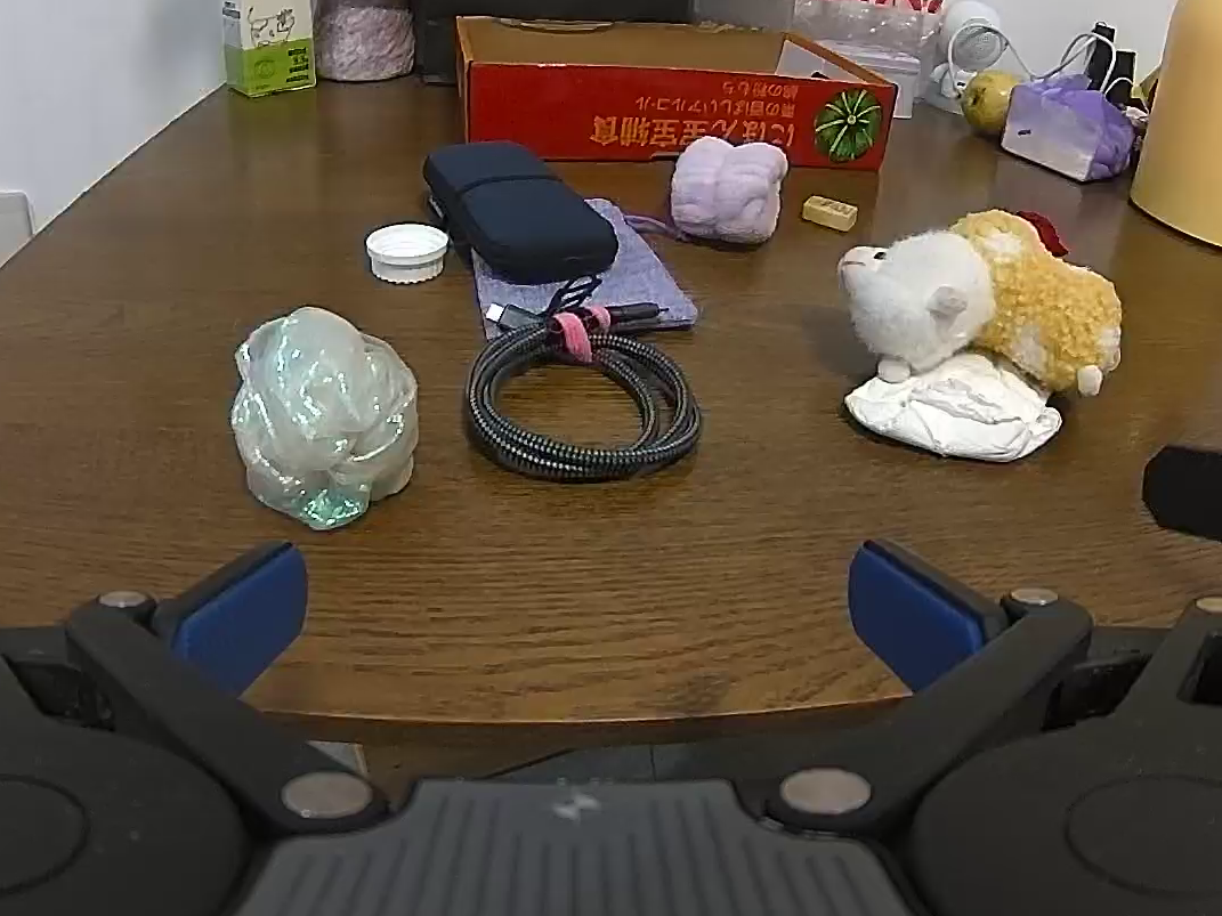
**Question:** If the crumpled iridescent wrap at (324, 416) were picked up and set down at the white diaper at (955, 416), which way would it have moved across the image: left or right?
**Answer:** Right.

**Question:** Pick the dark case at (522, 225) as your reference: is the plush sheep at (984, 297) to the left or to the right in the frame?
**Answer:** Right.

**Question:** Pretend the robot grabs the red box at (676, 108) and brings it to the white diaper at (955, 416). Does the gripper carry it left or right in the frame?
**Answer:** Right.

